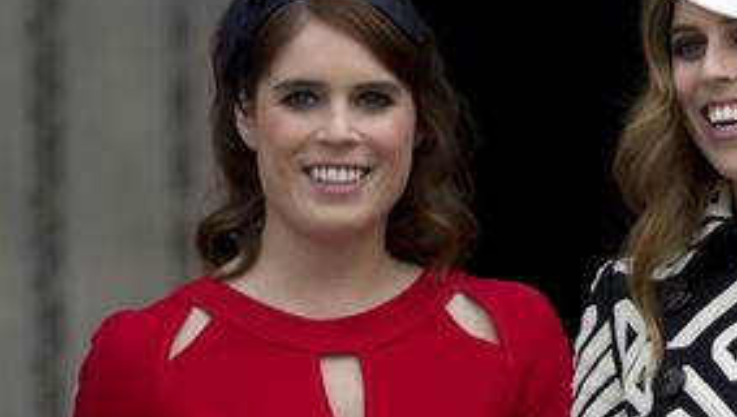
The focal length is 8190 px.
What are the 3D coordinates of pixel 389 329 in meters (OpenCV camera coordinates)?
(0.03, 0.15, 9.87)

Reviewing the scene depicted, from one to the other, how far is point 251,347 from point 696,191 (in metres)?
1.20

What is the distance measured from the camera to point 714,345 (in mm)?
8493

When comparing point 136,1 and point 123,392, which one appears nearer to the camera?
point 123,392

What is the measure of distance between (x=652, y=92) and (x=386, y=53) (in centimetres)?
103

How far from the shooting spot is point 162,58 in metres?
15.8

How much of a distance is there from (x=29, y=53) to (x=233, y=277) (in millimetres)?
5599

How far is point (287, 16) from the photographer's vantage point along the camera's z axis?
982 centimetres

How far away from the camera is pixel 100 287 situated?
51.4ft

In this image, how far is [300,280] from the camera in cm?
993

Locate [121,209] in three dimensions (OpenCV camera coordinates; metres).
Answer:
(-0.48, 0.00, 15.75)

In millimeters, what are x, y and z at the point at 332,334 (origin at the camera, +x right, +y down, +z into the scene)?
(-44, 152, 9860)

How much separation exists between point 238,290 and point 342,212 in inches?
12.3

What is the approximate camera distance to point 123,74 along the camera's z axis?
15.7 meters

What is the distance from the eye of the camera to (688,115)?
860cm

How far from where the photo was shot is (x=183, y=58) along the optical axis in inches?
623

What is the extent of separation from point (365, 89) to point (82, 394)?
0.54 metres

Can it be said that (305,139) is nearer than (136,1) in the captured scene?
Yes

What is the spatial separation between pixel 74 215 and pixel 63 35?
0.35m

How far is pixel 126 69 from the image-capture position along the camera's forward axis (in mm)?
15732

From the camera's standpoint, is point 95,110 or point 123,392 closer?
point 123,392
